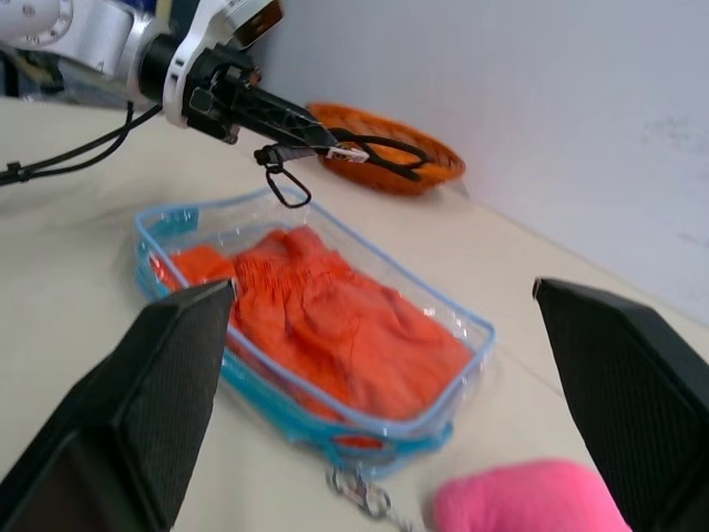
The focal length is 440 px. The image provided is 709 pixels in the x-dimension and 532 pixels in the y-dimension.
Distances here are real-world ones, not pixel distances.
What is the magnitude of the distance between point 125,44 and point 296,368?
0.761 ft

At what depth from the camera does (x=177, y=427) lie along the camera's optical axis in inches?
2.73

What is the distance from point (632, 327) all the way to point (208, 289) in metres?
0.074

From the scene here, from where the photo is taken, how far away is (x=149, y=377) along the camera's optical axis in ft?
0.198

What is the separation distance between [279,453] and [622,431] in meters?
0.196

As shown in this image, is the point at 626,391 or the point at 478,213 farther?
the point at 478,213

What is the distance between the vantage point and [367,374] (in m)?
0.270

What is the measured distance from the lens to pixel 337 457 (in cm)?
23.4

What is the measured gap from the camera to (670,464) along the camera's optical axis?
0.194 ft

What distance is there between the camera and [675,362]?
62 millimetres

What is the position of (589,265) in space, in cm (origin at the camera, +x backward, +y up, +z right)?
(-70.0, 0.1, 38.8)

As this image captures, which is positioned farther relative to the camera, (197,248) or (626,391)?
(197,248)

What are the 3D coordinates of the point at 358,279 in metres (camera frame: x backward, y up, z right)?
(-0.376, -0.012, 0.008)

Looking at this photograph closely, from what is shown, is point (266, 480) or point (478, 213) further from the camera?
point (478, 213)

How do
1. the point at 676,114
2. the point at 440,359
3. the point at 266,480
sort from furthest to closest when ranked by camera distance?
the point at 676,114 → the point at 440,359 → the point at 266,480

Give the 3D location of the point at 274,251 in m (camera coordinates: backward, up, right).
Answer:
(-0.370, 0.012, -0.063)

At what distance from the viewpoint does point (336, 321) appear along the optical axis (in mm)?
313

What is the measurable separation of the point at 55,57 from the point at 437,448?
0.335 meters

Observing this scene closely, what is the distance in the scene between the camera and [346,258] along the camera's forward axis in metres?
0.435

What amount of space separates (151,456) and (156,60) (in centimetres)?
28.9

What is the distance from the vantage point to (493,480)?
221mm

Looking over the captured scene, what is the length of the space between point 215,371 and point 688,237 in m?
0.744

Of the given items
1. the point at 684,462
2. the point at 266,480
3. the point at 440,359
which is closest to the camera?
the point at 684,462
